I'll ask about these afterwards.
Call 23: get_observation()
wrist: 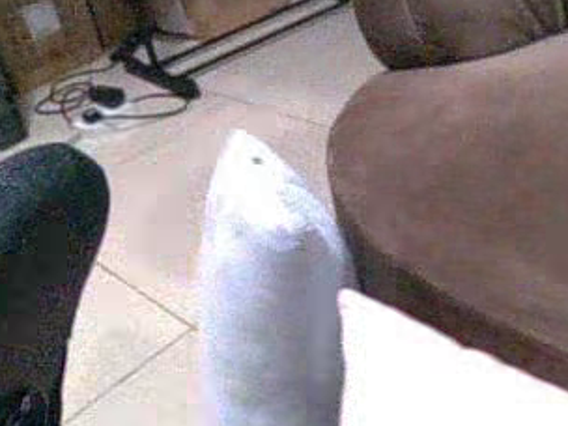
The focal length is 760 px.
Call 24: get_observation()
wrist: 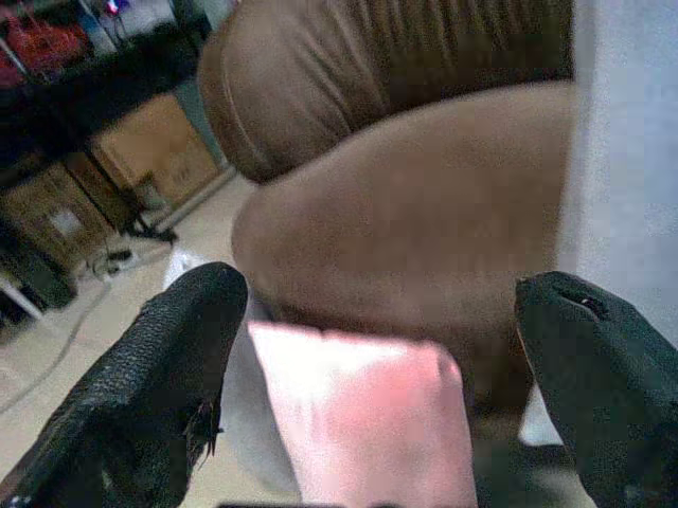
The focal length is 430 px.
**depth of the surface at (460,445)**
Approximately 41.3 cm

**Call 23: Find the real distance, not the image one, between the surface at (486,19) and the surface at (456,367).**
Approximately 43.4 cm

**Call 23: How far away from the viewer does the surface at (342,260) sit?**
Approximately 67.4 cm

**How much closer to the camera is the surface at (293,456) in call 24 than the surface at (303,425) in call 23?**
19.7 cm

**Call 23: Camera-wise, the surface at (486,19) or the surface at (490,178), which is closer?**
The surface at (490,178)

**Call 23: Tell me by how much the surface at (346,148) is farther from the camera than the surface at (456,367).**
Approximately 19.6 cm

